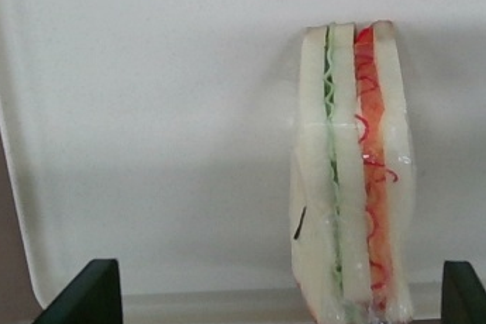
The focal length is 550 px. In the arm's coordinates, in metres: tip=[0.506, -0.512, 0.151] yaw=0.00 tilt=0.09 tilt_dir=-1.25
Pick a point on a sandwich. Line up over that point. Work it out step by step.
Sandwich: pixel (354, 178)
Where the gripper would land: (292, 158)
Offset right in the picture ~ 0.027 m
Offset up in the picture ~ -0.003 m
Picture right, in the arm's axes = (cos(yaw), sin(yaw)) = (cos(0.00), sin(0.00)) = (1.000, 0.000)
Picture up, in the arm's axes = (-sin(yaw), cos(yaw)) = (0.000, 1.000)
Move = offset right * picture right + offset up * picture up = 0.027 * (1.000, 0.000) + (-0.003) * (0.000, 1.000) = (0.027, -0.003) m
Target = tip + move = (0.506, -0.512) + (0.027, -0.003) = (0.533, -0.515) m
Length of the move = sqrt(0.027**2 + (-0.003)**2) = 0.027 m
Already lined up (within 0.02 m)? 0.027 >= 0.02, so no
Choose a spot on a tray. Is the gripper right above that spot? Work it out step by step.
Tray: pixel (126, 31)
Where the gripper would land: (292, 158)
Offset right in the picture ~ -0.088 m
Offset up in the picture ~ 0.052 m
Picture right, in the arm's axes = (cos(yaw), sin(yaw)) = (cos(0.00), sin(0.00)) = (1.000, 0.000)
Picture up, in the arm's axes = (-sin(yaw), cos(yaw)) = (0.000, 1.000)
Move = offset right * picture right + offset up * picture up = -0.088 * (1.000, 0.000) + 0.052 * (0.000, 1.000) = (-0.088, 0.052) m
Target = tip + move = (0.506, -0.512) + (-0.088, 0.052) = (0.418, -0.460) m
Length of the move = sqrt((-0.088)**2 + 0.052**2) = 0.102 m
Lined up (within 0.02 m)? 0.102 >= 0.02, so no
